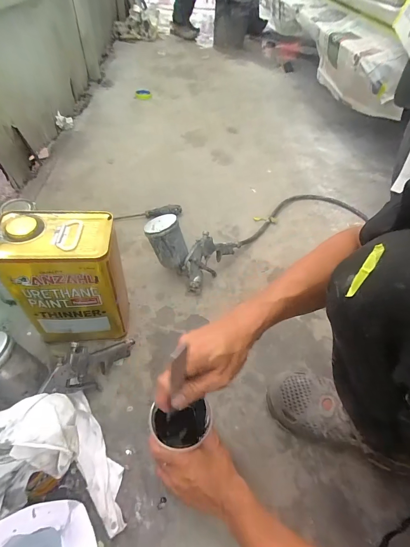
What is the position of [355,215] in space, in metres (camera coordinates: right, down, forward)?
(0.485, -0.187, 0.909)

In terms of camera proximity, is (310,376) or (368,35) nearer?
(310,376)

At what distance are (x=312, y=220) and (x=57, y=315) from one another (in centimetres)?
75.0

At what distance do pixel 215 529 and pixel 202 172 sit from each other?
102.2 cm

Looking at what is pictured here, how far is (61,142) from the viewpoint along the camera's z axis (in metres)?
1.141

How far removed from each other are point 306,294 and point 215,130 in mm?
1097

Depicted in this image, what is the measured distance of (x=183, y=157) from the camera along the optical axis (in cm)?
112.3

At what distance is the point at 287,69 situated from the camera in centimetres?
184.0

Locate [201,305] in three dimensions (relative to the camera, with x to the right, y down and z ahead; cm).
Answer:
(-0.7, 7.3, 65.6)

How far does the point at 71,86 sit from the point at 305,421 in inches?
66.86

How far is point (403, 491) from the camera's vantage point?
0.471 metres

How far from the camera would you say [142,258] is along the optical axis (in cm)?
75.7

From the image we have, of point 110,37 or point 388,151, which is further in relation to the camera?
point 110,37

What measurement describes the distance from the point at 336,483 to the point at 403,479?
0.408 ft

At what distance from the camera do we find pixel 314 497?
0.446 metres

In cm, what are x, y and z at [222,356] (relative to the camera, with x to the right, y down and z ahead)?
(2.0, 9.5, 32.0)

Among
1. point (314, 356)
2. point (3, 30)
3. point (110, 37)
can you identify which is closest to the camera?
point (314, 356)

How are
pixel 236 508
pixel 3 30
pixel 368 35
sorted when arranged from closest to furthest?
pixel 236 508
pixel 3 30
pixel 368 35

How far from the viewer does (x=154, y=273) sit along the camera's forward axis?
72.7 centimetres

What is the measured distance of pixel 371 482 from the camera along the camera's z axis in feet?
1.566

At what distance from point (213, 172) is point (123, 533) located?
1.024 metres

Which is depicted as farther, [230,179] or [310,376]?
[230,179]

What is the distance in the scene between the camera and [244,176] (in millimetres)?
1058
